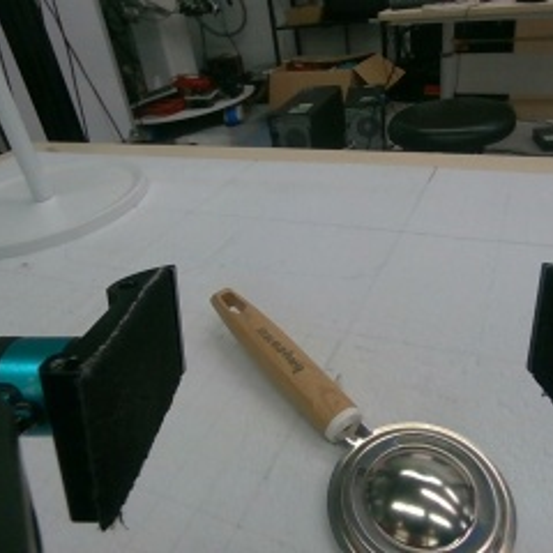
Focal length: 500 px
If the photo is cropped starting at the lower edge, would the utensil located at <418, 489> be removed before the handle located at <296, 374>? yes
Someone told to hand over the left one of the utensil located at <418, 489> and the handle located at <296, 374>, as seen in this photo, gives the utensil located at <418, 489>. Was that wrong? yes
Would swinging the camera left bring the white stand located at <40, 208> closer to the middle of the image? yes
